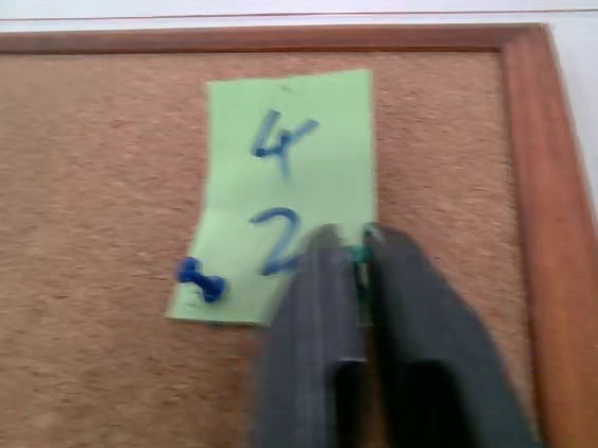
larger camera distance the surface at (x=320, y=66) or the surface at (x=553, y=320): the surface at (x=320, y=66)
the surface at (x=517, y=88) camera distance: 143mm
estimated depth of the surface at (x=15, y=322): 114mm
the surface at (x=113, y=64) distance from lens: 195mm
the surface at (x=242, y=341) camera distance: 102mm
sensor-to-surface at (x=581, y=230) distance: 105mm
